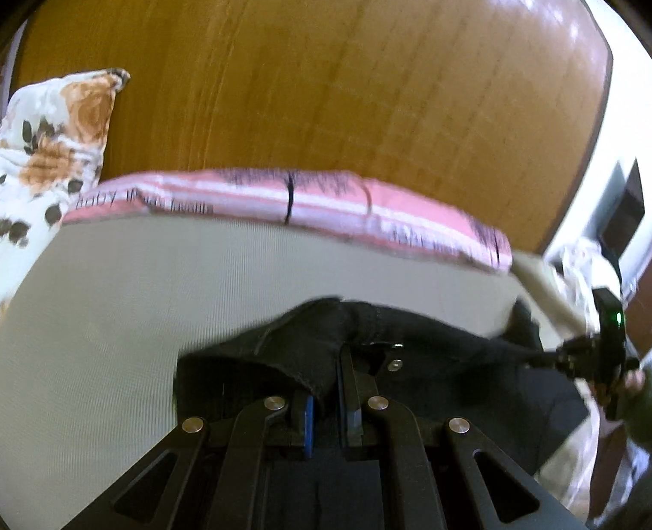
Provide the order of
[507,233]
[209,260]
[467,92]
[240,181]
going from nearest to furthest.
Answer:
[209,260] → [240,181] → [467,92] → [507,233]

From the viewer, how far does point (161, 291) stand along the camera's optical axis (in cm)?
27.2

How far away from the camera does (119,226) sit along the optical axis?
12.74 inches

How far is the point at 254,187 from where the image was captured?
15.96 inches

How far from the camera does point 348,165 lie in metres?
0.591

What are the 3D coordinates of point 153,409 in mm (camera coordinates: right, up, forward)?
(-153, -124, 170)

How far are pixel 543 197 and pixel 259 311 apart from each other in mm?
1020

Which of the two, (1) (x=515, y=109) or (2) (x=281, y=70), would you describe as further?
(1) (x=515, y=109)

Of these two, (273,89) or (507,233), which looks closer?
(273,89)

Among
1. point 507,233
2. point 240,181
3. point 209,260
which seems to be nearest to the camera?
point 209,260

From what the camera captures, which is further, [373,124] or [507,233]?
[507,233]

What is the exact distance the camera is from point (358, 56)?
16.75 inches

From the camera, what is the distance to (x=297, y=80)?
44.6 cm

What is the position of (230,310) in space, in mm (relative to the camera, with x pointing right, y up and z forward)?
(-110, -52, 289)

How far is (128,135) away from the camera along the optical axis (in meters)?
0.409

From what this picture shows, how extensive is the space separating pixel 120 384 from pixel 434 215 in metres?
0.601

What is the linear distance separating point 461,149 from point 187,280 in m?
0.694

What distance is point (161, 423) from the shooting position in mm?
164

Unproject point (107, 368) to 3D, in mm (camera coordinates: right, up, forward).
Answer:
(-213, -96, 176)

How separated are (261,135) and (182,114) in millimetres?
183

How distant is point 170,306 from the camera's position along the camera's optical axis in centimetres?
26.2

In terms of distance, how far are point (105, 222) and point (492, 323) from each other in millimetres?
742

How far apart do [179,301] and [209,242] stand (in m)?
0.120
